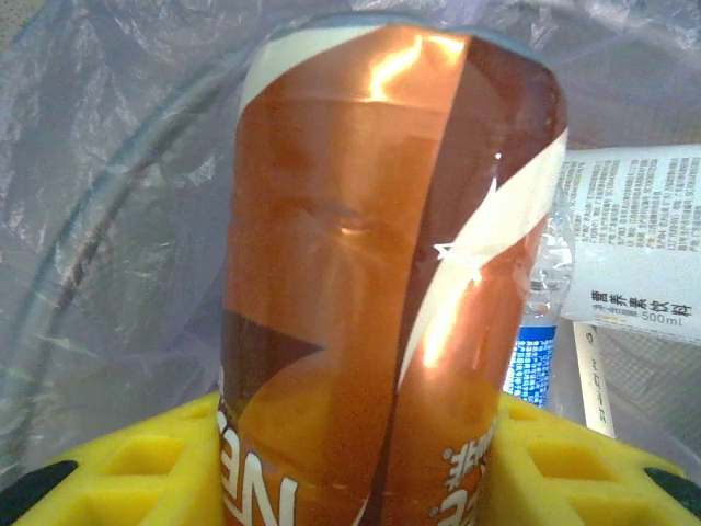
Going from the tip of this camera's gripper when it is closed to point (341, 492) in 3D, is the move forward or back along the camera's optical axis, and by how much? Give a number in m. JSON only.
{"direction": "back", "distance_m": 0.032}

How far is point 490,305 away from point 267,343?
3.3 cm

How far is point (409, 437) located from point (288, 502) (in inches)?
0.80

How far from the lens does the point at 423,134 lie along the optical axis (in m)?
0.056

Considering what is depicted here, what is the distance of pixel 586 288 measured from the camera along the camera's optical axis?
0.135m

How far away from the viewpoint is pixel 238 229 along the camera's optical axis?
6.7 centimetres

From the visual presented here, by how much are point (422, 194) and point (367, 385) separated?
0.090 ft

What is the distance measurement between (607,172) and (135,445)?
0.146m

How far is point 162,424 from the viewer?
0.245 feet

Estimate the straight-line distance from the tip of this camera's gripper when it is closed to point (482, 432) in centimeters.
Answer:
3.2

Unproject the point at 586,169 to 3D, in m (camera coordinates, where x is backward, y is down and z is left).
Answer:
(-0.138, -0.030, -0.077)

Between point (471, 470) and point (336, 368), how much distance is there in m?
0.030

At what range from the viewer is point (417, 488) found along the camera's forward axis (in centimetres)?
6.3

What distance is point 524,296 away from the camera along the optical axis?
0.218ft

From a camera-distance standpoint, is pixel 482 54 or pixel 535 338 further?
pixel 535 338

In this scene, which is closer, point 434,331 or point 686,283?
point 434,331

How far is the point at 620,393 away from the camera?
0.198 metres

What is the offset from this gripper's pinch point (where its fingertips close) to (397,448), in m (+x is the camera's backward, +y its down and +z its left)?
(0.032, -0.007, -0.005)

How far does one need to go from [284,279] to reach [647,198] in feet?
0.386

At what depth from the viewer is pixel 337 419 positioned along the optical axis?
0.060 meters

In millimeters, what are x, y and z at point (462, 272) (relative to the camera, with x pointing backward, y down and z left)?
(-60, 1, -16)

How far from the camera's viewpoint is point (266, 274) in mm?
63

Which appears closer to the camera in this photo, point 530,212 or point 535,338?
point 530,212

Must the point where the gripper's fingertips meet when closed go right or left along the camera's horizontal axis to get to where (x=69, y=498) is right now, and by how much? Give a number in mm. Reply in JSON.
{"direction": "left", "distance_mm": 39}

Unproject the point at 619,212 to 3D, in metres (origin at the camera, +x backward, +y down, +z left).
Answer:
(-0.127, -0.015, -0.081)
